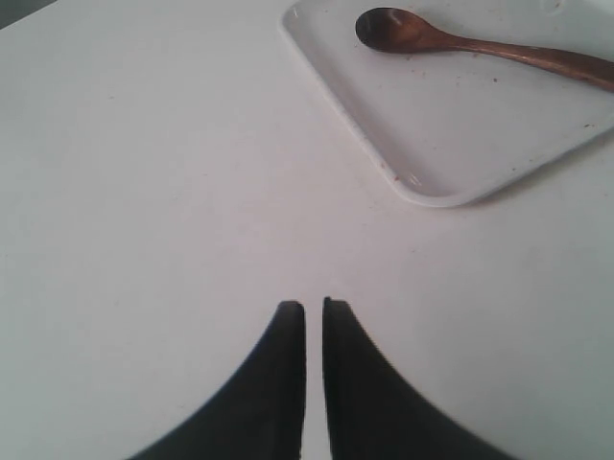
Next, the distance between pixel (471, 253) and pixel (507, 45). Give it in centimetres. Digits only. 19.4
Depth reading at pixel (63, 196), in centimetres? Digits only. 41.4
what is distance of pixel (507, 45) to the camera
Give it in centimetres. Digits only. 39.1
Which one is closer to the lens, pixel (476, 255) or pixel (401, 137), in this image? pixel (476, 255)
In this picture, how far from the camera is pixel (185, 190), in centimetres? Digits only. 38.8
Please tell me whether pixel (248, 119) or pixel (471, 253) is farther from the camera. pixel (248, 119)
